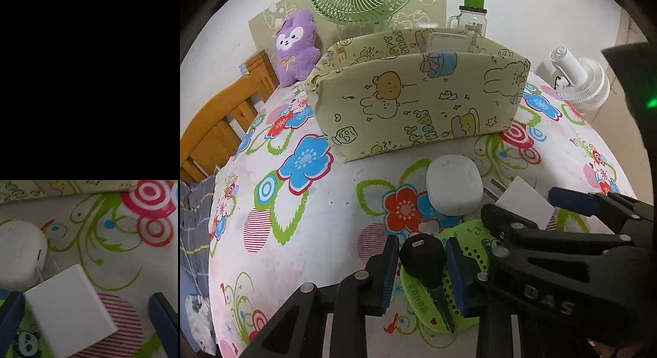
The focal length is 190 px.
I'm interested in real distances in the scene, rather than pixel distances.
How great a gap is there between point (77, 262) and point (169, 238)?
7.2 cm

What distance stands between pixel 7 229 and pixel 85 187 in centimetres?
7.0

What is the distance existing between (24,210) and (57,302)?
99 millimetres

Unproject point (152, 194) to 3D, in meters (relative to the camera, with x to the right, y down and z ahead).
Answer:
(0.055, -0.063, 0.152)

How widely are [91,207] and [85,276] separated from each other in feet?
0.233

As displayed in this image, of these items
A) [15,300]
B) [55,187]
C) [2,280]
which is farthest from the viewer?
[55,187]

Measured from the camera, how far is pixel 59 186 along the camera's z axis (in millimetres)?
144

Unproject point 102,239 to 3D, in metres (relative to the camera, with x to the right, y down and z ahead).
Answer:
(0.010, -0.022, 0.144)

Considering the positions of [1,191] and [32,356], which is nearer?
[32,356]

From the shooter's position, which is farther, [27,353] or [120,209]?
[120,209]

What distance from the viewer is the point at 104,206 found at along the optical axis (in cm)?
15.3

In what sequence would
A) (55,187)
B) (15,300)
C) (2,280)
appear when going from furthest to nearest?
(55,187) > (2,280) > (15,300)

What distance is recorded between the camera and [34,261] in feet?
0.418

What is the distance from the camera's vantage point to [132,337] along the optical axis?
0.118 meters

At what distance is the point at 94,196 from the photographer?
6.24 inches

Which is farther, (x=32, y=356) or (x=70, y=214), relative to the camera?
(x=70, y=214)

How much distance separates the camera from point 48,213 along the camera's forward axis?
15.9 cm

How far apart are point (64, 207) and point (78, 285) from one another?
0.081 m

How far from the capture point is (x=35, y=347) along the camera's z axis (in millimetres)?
115

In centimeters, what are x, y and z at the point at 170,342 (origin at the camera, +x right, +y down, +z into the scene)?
(3.8, 3.6, 8.1)

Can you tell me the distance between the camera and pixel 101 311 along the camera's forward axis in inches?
4.06

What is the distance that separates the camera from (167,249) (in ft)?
0.439

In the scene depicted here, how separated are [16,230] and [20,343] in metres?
0.081
